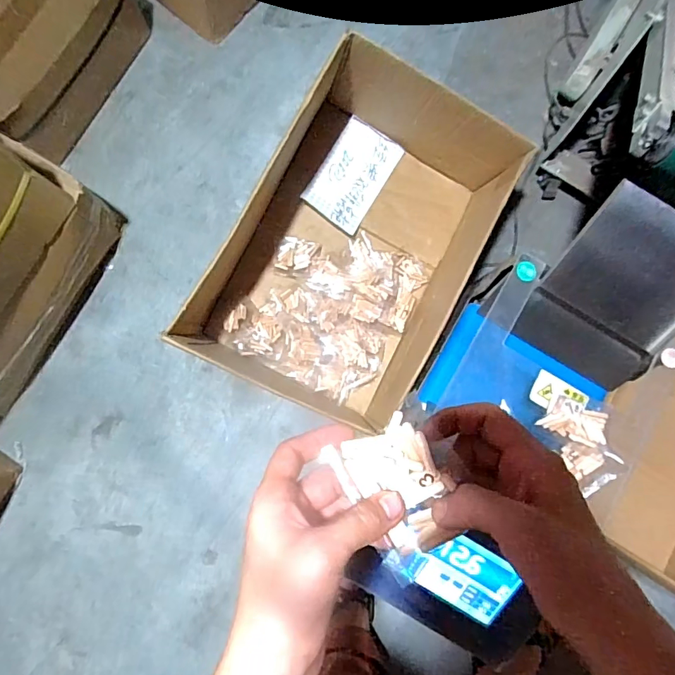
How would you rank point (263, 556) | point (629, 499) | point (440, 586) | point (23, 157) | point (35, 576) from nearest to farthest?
point (263, 556), point (440, 586), point (23, 157), point (35, 576), point (629, 499)

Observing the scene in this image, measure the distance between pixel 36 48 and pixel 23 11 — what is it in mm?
58

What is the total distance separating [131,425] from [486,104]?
3.294 feet

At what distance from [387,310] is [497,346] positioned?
1.152ft

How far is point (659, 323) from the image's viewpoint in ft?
1.904

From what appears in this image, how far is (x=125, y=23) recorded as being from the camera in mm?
898

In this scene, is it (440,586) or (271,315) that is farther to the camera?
(271,315)

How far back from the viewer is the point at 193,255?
94.6cm

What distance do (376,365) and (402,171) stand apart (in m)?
0.395

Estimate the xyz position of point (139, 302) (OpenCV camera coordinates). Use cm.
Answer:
(-39.7, -7.0, 92.0)

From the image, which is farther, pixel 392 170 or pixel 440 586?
pixel 392 170

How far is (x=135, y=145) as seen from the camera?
3.116 feet

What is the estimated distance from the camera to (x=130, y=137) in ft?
3.109

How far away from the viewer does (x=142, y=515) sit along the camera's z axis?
0.881 m

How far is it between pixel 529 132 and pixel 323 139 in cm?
46.7

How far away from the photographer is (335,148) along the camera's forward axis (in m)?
0.907

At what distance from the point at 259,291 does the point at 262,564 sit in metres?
0.696

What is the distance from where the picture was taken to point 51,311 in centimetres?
83.9

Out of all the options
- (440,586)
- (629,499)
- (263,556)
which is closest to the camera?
(263,556)

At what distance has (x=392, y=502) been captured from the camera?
277 millimetres

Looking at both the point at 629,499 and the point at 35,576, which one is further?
the point at 629,499

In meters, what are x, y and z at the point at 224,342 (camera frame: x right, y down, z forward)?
(-0.215, 0.010, 0.872)

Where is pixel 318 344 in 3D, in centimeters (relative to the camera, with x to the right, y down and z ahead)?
(-3.6, 1.4, 86.4)
